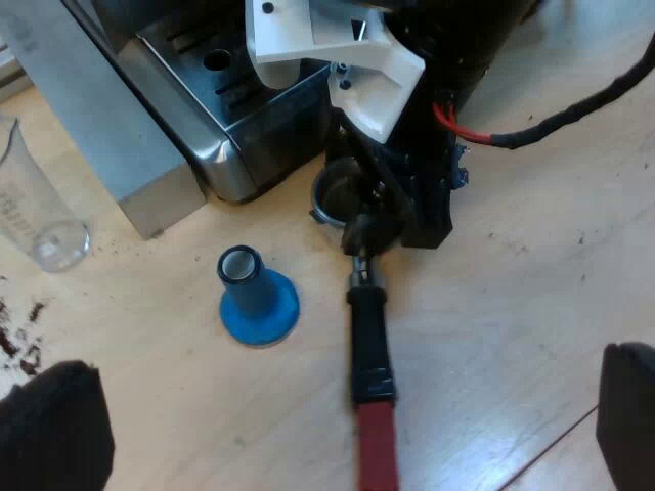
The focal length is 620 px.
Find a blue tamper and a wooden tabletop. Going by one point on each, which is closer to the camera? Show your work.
Blue tamper: pixel (255, 302), depth ≈ 35.7 cm
Wooden tabletop: pixel (512, 257), depth ≈ 40.7 cm
Depths: 35.7 < 40.7
Answer: blue tamper
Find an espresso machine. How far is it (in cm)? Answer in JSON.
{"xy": [205, 112], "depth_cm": 40.6}
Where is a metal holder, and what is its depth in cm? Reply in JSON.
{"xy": [333, 195], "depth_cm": 40.1}
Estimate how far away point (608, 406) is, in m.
0.117
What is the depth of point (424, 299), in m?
0.397
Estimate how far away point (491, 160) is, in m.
0.442
